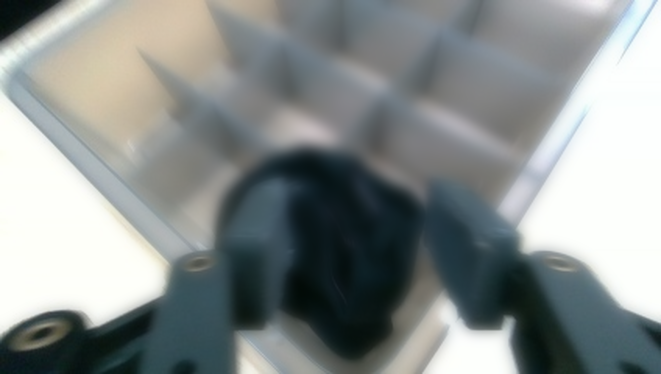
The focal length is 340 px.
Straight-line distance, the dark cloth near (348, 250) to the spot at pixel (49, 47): 191 mm.
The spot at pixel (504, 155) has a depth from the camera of 159 mm.
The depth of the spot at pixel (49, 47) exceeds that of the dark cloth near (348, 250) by 56 mm.
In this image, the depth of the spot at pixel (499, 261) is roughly 68 mm.
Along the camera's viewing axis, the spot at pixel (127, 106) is 226 mm out.
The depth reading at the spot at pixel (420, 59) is 195 mm.
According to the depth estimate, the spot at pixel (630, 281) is 174 mm from the camera.
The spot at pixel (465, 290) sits 74 mm from the camera.
